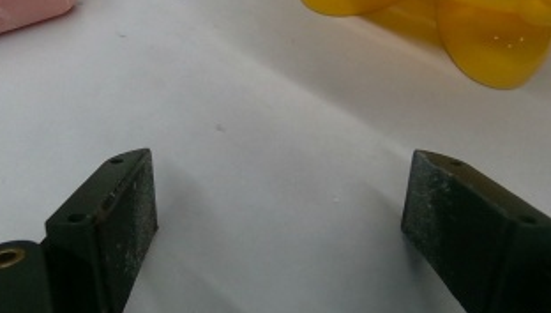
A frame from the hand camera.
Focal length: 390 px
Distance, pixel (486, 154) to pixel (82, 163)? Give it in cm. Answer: 12.1 centimeters
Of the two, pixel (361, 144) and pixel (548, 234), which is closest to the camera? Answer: pixel (548, 234)
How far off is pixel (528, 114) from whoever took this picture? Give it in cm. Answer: 12.9 centimeters
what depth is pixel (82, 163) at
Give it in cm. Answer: 11.0 centimeters
